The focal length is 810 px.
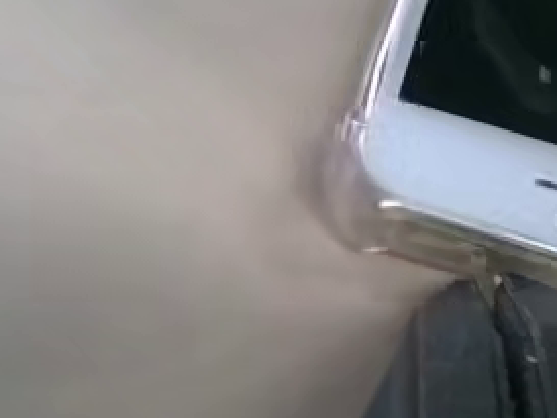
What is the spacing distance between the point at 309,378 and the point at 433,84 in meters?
0.043

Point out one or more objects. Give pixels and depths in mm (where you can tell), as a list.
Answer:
- beige desk [35, 292]: 102 mm
- clear plastic phone case [358, 200]

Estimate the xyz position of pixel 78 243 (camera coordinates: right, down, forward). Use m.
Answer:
(-0.024, 0.004, 0.105)

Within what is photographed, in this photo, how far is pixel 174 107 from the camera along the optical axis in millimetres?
116

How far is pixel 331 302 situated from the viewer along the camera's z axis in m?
0.101

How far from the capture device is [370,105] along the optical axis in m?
0.108

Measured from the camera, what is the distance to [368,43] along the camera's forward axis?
0.396ft

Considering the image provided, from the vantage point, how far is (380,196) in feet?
0.335

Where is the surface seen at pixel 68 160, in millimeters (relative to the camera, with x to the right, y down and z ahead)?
(-27, -6, 112)

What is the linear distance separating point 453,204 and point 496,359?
3.0 centimetres

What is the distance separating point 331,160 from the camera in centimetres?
11.0

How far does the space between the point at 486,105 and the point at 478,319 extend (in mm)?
35

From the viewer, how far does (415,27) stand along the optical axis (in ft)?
0.374

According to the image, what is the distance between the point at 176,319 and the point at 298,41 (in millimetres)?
46

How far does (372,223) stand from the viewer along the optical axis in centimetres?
10.4
